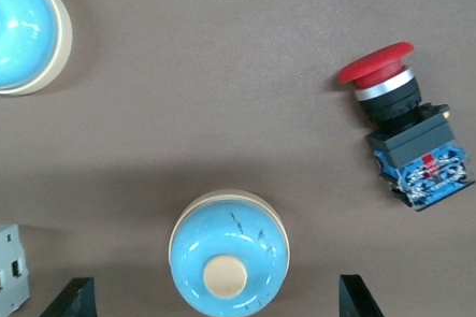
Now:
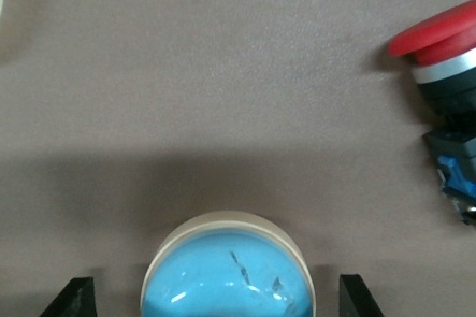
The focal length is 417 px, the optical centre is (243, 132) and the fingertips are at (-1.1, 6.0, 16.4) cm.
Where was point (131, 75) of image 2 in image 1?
[161, 94]
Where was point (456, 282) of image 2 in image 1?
[390, 239]
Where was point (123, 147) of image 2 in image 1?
[155, 144]
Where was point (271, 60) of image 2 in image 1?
[259, 83]
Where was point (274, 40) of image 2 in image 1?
[261, 69]
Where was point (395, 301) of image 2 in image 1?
[347, 253]
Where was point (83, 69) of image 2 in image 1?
[127, 90]
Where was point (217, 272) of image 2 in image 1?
[221, 226]
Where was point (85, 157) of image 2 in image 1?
[129, 152]
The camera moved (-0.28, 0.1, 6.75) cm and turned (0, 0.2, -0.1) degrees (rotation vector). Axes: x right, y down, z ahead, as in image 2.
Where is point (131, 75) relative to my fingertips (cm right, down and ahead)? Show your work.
Same point in image 1: (161, 94)
Lens distortion: small
Corrected for the turn = (161, 94) rotated by (0, -0.2, 0.1) degrees = (160, 94)
Parallax in x = 160 - 131 = 29 px
Pixels from centre = 160 - 243 = -83 px
Depth = (focal length * move right - pixels from centre * move ahead) / parallax = (417 * (-0.28) - (-83) * 6.75) / 29 = (-116.76 - (-560.25)) / 29 = 443.49 / 29 = 15.3 cm
Right of the camera = (x - centre x) * depth / focal length = (131 - 243) * 15.3 / 417 = -4.1 cm
Down from the camera = (y - centre y) * depth / focal length = (75 - 132) * 15.3 / 417 = -2.1 cm
From the fingertips = (right, down, depth) - fingertips = (-4.1, -2.1, 15.3) - (-1.1, 6.0, 16.4) = (-3.0, -8.1, -1.1) cm
Between the fingers? no
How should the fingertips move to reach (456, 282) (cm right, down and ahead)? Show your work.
Same point in image 1: (390, 239)
Lens distortion: small
Corrected for the turn = (390, 239) rotated by (0, -0.2, 0.1) degrees = (388, 239)
Parallax in x = 388 - 456 = -68 px
Pixels from centre = 388 - 243 = 145 px
Depth = (focal length * move right - pixels from centre * move ahead) / parallax = (417 * (-0.28) - 145 * 6.75) / (-68) = (-116.76 - 978.75) / (-68) = -1095.51 / (-68) = 16.1 cm
Right of the camera = (x - centre x) * depth / focal length = (456 - 243) * 16.1 / 417 = 8.2 cm
Down from the camera = (y - centre y) * depth / focal length = (282 - 132) * 16.1 / 417 = 5.8 cm
From the fingertips = (right, down, depth) - fingertips = (8.2, 5.8, 16.1) - (-1.1, 6.0, 16.4) = (9.3, -0.2, -0.3) cm
Between the fingers? no
